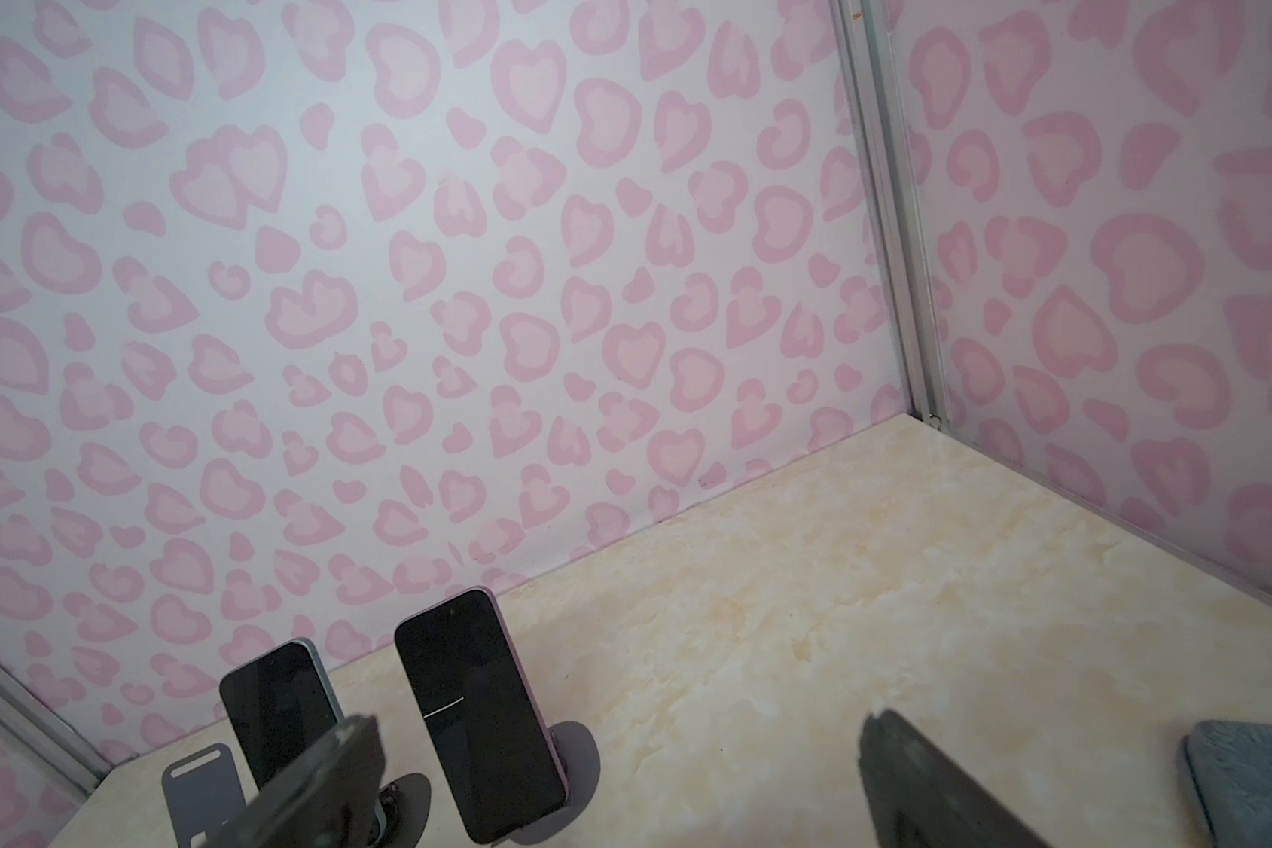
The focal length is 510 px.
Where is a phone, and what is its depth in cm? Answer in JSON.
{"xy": [492, 742], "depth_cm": 33.0}
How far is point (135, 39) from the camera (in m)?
0.456
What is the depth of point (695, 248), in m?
0.547
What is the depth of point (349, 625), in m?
0.667
